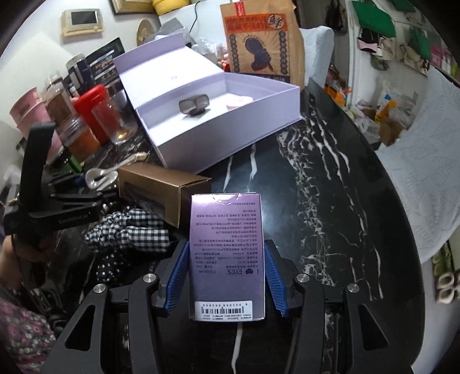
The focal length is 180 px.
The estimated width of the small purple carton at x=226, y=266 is 5 cm.
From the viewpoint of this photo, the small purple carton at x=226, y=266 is 10 cm away.
